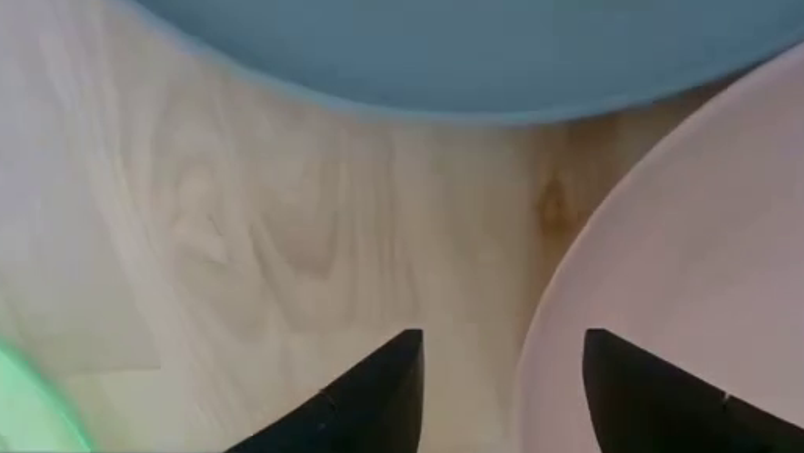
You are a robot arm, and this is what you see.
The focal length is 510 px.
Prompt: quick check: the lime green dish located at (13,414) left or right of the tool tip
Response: left

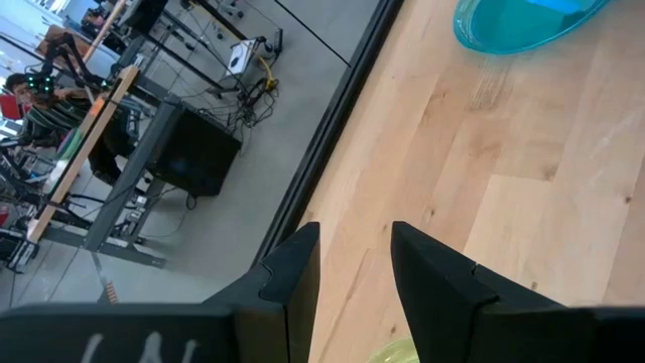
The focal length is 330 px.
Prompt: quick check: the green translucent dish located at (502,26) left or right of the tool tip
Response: right

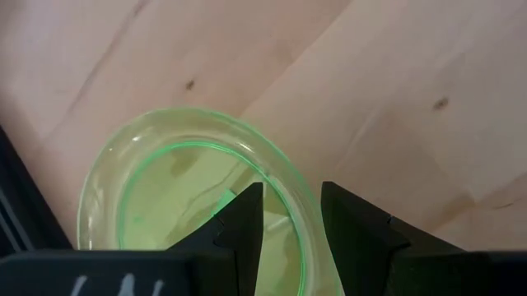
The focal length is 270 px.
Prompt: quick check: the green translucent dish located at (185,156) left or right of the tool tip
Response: left

